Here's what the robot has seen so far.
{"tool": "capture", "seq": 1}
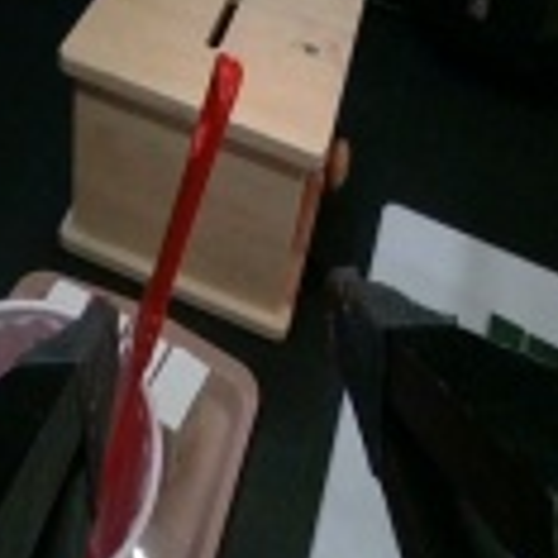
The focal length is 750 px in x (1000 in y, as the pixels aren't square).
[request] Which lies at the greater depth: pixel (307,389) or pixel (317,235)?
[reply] Pixel (317,235).
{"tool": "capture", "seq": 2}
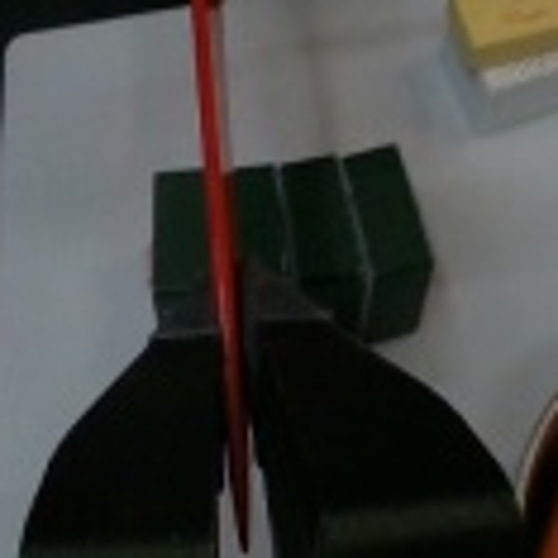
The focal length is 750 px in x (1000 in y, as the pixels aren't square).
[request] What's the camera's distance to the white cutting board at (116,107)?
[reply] About 29.3 cm.
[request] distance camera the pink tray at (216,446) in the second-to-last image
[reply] About 38.8 cm.
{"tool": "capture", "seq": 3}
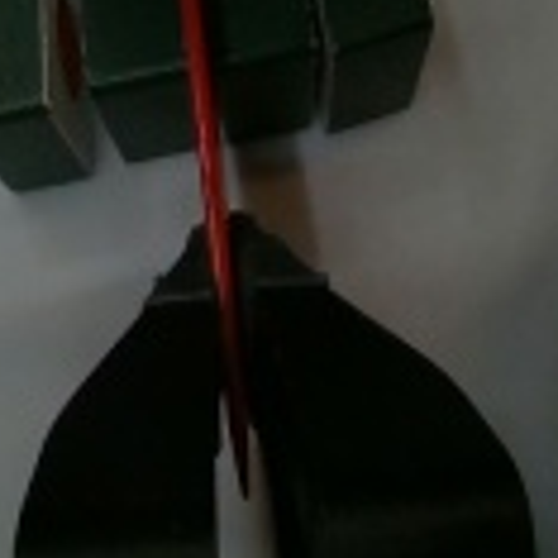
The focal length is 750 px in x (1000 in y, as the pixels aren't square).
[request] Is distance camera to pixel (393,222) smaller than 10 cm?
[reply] No.
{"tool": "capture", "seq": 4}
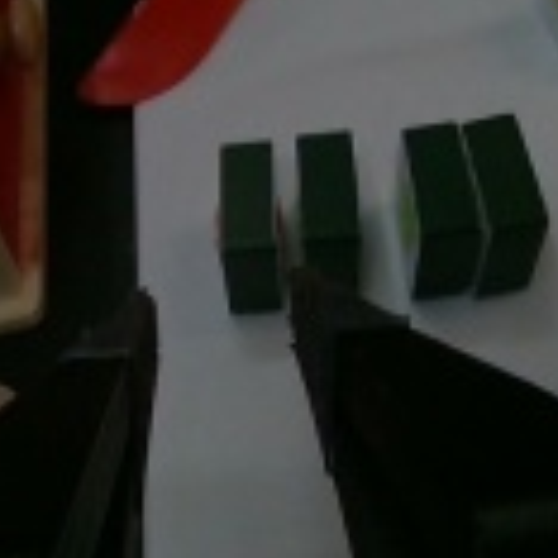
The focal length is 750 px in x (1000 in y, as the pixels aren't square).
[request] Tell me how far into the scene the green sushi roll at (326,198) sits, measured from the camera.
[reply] About 26.8 cm.
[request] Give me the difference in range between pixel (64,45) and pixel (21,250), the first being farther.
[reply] About 5.3 cm.
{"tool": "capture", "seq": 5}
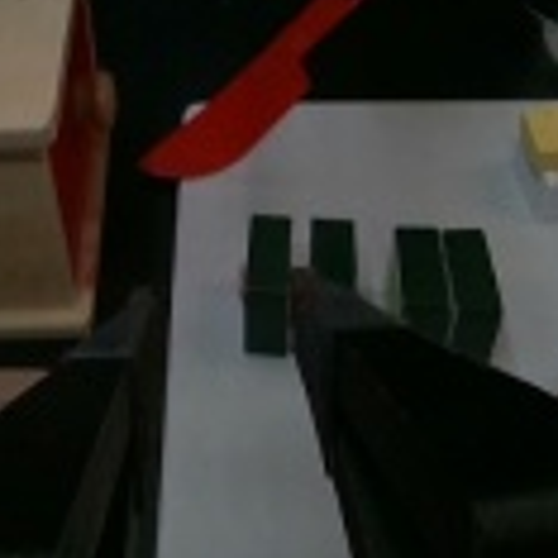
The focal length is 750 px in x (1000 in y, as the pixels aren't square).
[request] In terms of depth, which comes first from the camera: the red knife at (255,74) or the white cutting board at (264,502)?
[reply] The white cutting board.
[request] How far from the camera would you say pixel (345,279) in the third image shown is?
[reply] About 16.4 cm.
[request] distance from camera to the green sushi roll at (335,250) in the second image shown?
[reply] About 22.8 cm.
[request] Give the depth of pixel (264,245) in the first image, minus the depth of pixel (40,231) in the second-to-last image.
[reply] 10.7 cm.
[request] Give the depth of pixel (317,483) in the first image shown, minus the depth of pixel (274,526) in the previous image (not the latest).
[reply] 12.4 cm.
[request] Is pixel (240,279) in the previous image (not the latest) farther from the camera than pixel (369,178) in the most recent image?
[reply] No.
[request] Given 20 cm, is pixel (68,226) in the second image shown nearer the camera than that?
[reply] No.
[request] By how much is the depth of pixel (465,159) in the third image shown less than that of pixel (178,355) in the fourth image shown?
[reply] 12.2 cm.
